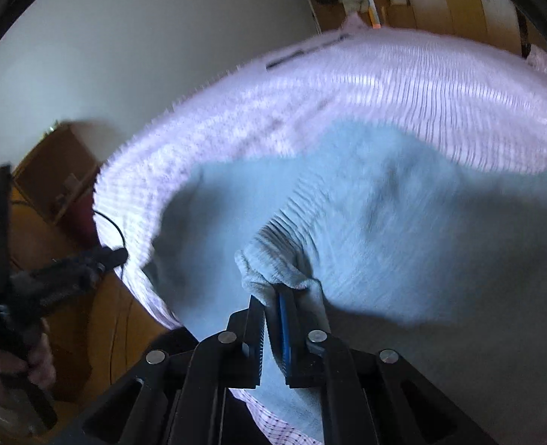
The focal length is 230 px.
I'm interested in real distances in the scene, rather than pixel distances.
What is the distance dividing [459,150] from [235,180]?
7.00 inches

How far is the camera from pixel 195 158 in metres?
0.235

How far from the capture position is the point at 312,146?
182mm

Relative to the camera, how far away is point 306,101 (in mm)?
241

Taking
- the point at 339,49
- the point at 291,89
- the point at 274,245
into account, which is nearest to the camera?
the point at 274,245

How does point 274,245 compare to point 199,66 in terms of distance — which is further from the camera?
point 199,66

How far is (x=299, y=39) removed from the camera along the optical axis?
2198 mm

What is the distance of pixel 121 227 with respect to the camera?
24.7 cm

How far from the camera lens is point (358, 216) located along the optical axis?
128 millimetres

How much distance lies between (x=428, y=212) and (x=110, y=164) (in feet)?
1.757

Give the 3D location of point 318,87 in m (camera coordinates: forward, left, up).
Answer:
(0.267, -0.060, 0.180)

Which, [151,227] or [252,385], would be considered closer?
[252,385]

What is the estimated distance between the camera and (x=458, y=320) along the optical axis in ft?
0.260

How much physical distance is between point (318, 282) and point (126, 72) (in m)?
1.739

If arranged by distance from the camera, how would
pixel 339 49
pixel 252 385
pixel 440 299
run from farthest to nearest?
pixel 339 49 → pixel 440 299 → pixel 252 385

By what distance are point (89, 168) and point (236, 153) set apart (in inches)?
57.51

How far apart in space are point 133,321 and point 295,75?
97.7 centimetres

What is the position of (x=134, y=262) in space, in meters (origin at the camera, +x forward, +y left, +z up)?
(0.205, 0.143, -0.040)

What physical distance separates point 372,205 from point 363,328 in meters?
0.069

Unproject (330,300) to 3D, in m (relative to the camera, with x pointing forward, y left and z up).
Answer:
(0.113, -0.030, -0.040)

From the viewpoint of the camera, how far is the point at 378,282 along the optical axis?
0.354 feet

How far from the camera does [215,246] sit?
0.164 meters

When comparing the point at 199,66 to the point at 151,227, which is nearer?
the point at 151,227
